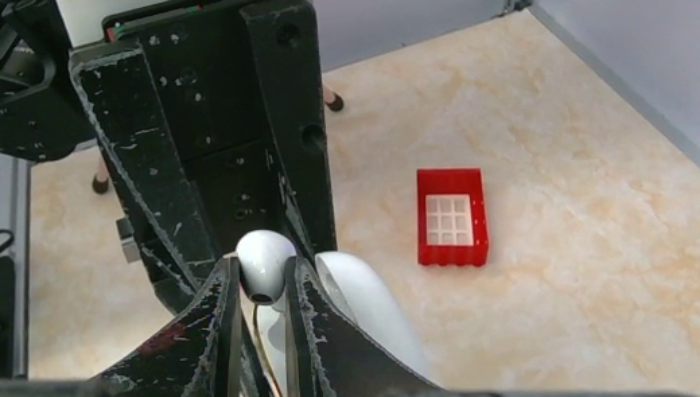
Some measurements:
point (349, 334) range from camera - 10 centimetres.
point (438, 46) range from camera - 80 centimetres.
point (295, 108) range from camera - 18 centimetres.
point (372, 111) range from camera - 73 centimetres.
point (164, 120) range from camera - 17 centimetres.
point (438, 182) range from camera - 62 centimetres.
